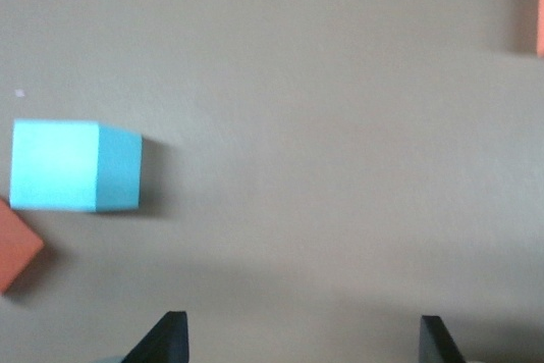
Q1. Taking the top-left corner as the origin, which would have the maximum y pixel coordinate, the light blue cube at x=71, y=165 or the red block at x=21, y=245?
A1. the red block

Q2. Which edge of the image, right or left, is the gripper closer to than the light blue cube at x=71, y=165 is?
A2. right

